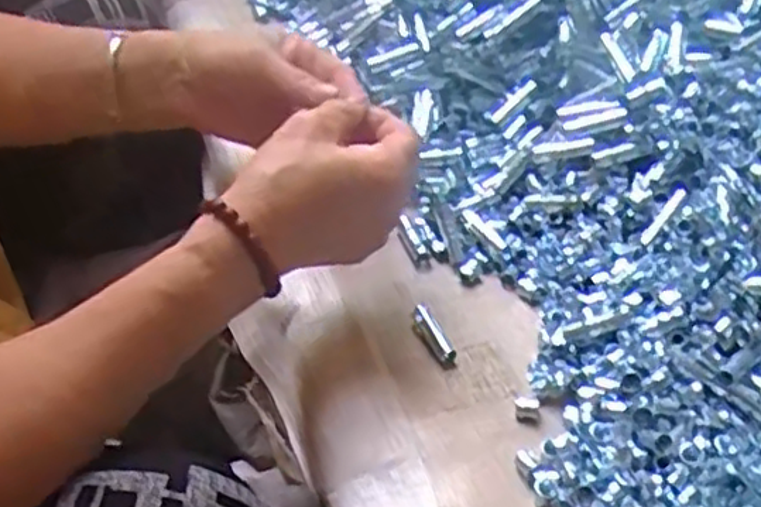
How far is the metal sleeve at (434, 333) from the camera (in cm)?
49.6
